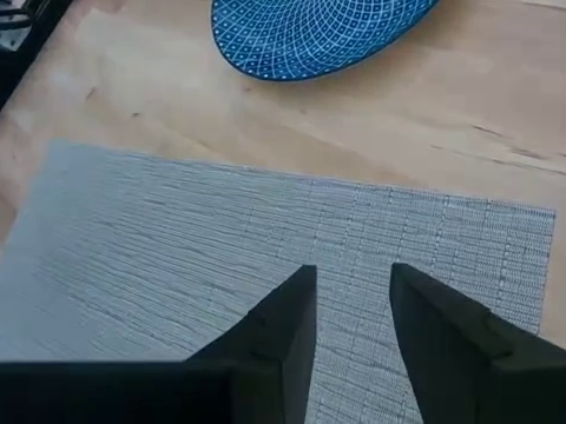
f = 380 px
Is it the placemat near <231, 259> or pixel <103, 320> that's farther from the camera? Tell me briefly. Probably pixel <103, 320>.
Tell me the distance from the viewpoint to pixel <514, 265>. Tell me briefly. Approximately 18.4 centimetres.
Need depth of pixel <171, 97> from the camera. Answer in a sentence. It's roughly 36.4 centimetres from the lens.
Along the viewing direction, how far away is pixel <320, 242>? Answer in a sentence. It's about 24.4 centimetres away.
